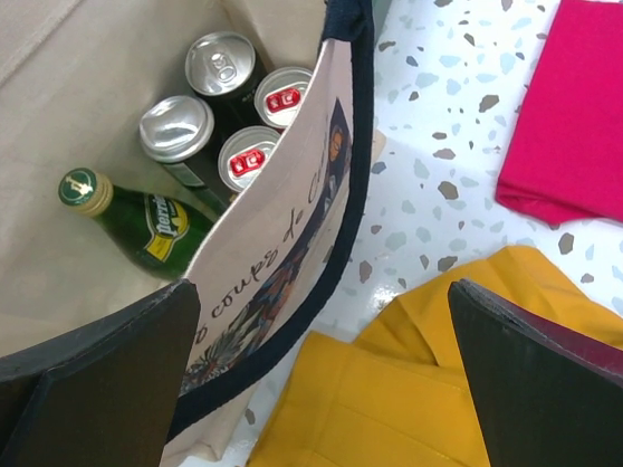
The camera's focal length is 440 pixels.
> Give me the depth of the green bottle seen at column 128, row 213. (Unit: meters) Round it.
0.29
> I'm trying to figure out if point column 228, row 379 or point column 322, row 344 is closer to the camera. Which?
point column 228, row 379
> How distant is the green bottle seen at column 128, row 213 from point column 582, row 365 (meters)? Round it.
0.28
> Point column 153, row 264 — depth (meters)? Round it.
0.33
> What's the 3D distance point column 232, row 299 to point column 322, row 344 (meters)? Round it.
0.17
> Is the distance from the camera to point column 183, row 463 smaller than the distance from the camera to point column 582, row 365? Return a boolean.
False
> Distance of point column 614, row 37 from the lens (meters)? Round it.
0.41
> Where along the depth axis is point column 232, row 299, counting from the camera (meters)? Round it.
0.20
